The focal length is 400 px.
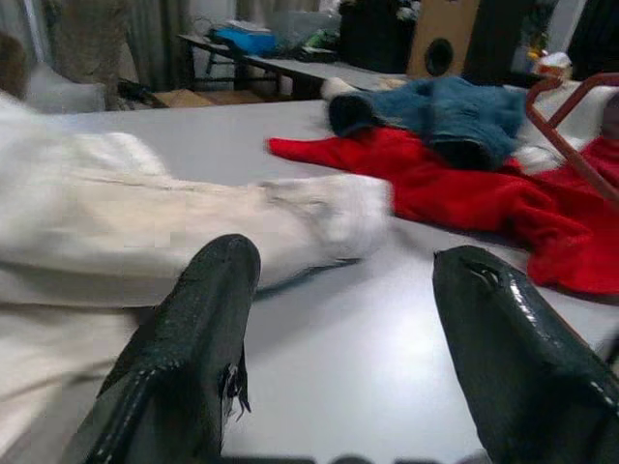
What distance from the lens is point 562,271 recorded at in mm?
306

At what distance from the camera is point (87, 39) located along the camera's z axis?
1192 mm

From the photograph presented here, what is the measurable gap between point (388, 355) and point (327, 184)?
0.14m

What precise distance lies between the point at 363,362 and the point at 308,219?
0.10m

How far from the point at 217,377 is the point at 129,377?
1.7 cm

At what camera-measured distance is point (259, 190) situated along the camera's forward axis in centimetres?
33.6

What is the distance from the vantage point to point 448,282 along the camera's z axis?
0.09 metres

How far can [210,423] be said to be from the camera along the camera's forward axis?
6.8cm

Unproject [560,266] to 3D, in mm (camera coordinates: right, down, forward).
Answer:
(196, 26, 308)

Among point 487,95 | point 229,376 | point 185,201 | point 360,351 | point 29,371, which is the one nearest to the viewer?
point 229,376

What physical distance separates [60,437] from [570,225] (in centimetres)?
37.3

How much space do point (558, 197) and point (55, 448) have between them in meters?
0.45

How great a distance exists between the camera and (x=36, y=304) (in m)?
0.20

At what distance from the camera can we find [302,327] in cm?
24.5

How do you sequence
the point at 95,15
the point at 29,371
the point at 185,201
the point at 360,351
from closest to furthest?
the point at 29,371
the point at 360,351
the point at 185,201
the point at 95,15

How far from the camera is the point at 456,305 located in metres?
0.09

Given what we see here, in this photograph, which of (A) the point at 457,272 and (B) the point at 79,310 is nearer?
(A) the point at 457,272

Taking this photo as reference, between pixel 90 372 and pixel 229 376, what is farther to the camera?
pixel 90 372

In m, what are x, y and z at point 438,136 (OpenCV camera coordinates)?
(0.123, -0.093, 0.379)

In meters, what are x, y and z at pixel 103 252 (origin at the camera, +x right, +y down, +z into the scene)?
(-0.098, 0.009, 0.184)

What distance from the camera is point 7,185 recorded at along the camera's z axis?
19.0 cm

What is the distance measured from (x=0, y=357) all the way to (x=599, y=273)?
38.9 centimetres

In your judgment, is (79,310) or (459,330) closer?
(459,330)
